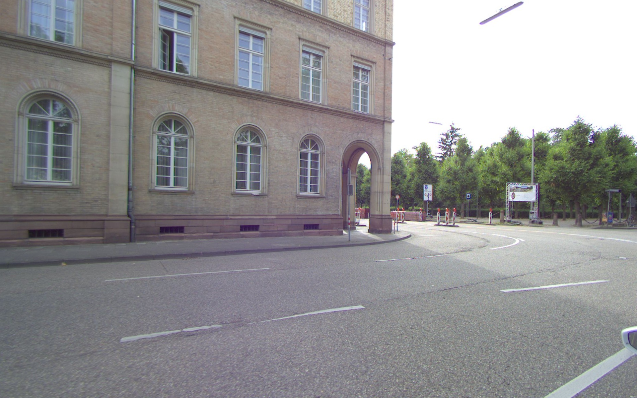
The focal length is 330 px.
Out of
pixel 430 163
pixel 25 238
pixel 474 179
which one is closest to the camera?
pixel 25 238

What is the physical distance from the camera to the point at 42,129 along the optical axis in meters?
10.4

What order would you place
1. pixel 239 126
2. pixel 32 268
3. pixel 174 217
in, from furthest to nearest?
1. pixel 239 126
2. pixel 174 217
3. pixel 32 268

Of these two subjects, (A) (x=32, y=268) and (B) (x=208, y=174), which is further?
(B) (x=208, y=174)

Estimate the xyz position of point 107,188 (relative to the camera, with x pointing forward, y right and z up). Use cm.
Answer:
(1085, -707, 42)

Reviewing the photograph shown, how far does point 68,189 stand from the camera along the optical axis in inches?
406

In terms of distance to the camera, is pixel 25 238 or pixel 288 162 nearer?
pixel 25 238

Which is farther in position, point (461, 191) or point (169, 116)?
point (461, 191)

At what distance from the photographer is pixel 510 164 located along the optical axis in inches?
1478

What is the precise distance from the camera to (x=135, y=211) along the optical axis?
1160cm

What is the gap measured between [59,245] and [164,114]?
17.7ft

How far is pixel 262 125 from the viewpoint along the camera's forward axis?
14149 mm

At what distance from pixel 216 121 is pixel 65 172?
5.31m

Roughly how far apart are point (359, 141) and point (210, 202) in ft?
26.9

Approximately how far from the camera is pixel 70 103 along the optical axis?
10.3 metres

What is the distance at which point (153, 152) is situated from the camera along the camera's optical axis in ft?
39.6

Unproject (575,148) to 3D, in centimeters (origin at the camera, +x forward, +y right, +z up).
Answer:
(3052, 2374, 475)

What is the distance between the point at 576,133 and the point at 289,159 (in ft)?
99.8

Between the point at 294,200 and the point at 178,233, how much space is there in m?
5.06

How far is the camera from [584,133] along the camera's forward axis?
31.8 meters

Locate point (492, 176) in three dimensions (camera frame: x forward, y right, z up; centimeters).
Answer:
(3880, 2034, 286)

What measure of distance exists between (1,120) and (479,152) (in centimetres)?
6110

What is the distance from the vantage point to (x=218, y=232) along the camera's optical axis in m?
13.0
